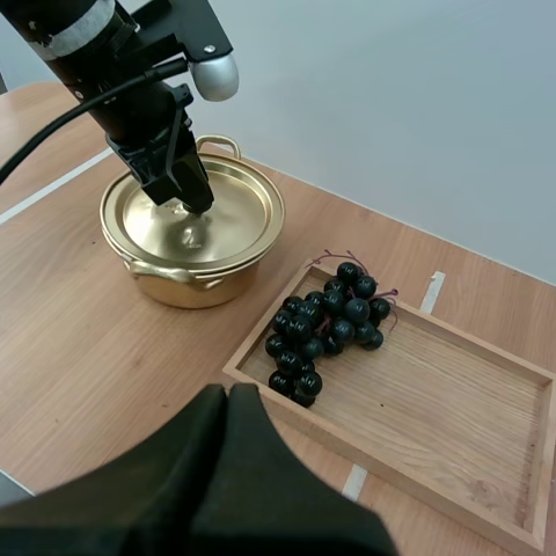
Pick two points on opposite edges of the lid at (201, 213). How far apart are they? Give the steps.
Real size ≈ 16.7 cm
Edges: (110, 240), (279, 192)
Size in pixels = √((279 - 110)² + (240 - 192)²) = 176 px
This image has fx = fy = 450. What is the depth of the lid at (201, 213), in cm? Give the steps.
Distance from the camera = focal length × real size / size in pixels = 450 × 16.7 / 176 = 42.7 cm
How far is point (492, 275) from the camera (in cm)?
51.5
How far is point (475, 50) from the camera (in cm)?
40.6
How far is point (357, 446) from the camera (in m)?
0.34
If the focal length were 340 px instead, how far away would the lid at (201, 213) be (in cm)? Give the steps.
Distance from the camera = focal length × real size / size in pixels = 340 × 16.7 / 176 = 32.3 cm
